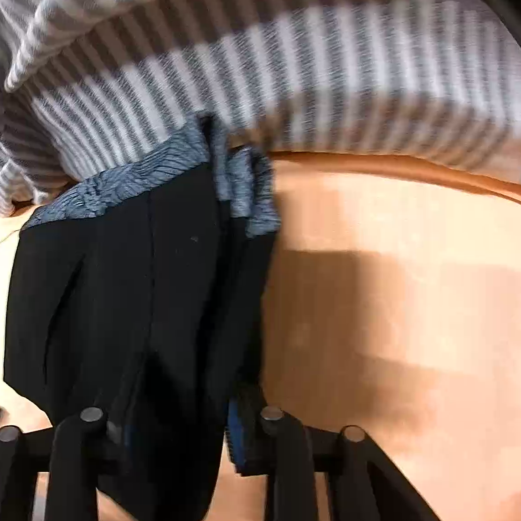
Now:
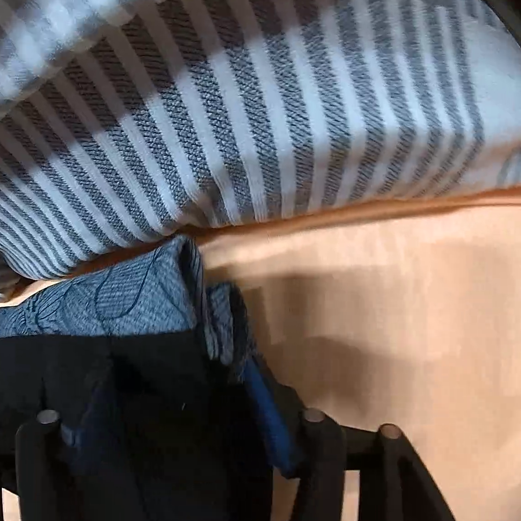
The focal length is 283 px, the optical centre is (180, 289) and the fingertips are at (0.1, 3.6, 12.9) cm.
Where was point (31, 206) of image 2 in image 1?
[112, 100]
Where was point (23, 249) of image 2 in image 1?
[88, 144]
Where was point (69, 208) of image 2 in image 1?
[151, 105]
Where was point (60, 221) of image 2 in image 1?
[139, 117]
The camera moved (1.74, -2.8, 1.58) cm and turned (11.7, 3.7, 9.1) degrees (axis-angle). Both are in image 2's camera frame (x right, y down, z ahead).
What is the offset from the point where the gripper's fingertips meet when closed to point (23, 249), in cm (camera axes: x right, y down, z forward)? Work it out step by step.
In image 1: (88, 144)
Lens distortion: too large to triangulate
Estimated depth ≈ 19.5 cm
Right of the camera ≈ -12.3 cm
Down from the camera ≈ -3.2 cm
Offset = (right, down, depth) - fingertips = (-12.3, -3.2, 19.5) - (0.1, 3.6, 12.9) = (-12.4, -6.8, 6.6) cm
Would the fingertips close on that exact spot? no
